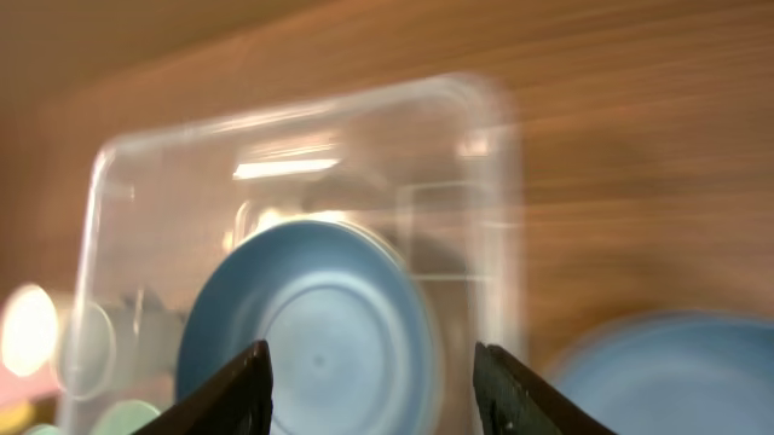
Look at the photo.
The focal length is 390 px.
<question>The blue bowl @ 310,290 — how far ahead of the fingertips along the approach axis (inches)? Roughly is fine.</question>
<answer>roughly 8 inches</answer>
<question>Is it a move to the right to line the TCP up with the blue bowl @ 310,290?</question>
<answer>no</answer>
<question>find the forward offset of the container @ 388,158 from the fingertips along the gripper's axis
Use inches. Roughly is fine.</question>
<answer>roughly 10 inches</answer>
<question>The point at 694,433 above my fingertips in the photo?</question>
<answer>no</answer>
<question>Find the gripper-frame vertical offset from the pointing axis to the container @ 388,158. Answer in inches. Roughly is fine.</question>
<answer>1 inch down</answer>
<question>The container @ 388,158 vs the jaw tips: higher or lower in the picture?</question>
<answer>higher</answer>
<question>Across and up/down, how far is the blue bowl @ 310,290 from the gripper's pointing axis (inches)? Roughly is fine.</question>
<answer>3 inches left; 5 inches down</answer>
